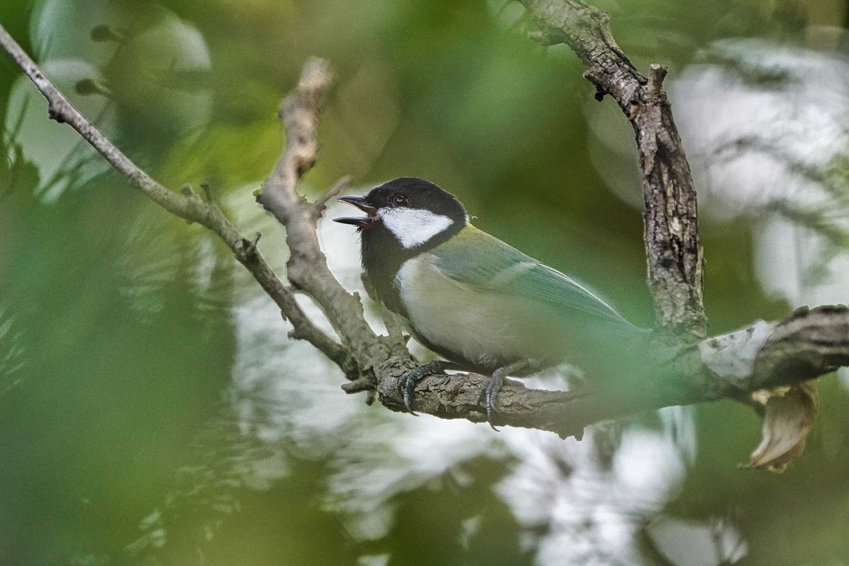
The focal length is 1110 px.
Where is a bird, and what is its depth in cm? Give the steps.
Position in the image: (474, 292)
Opposite edges: (339, 197), (596, 363)
Size in the image = √((596 − 339)² + (363 − 197)²) = 306 px
True size ≈ 9.2 cm
Depth = focal length × true size ÷ size in the image = 1110 × 9.2 ÷ 306 = 33.4 cm
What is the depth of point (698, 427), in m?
0.343
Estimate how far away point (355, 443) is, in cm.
33.5
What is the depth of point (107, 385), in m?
0.266
